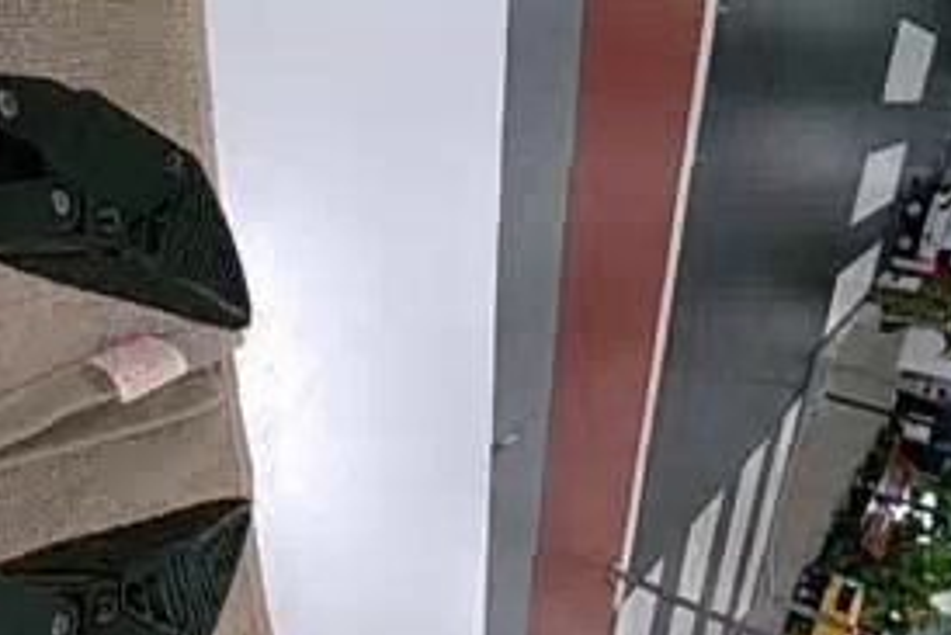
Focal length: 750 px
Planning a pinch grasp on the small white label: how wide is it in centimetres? 2.7 cm.
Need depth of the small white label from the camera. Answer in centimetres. 28.7 cm.
